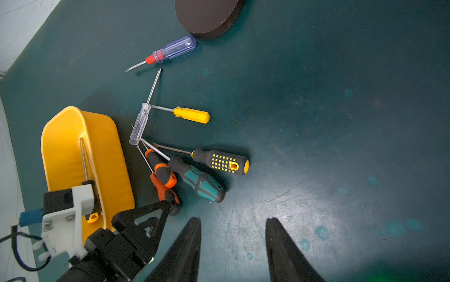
The forward offset of the teal-handled screwdriver near column 200, row 181 from the gripper's fingertips along the tool axis is 13 centimetres.
Measured against the claw, the teal-handled screwdriver near column 200, row 181 lies left.
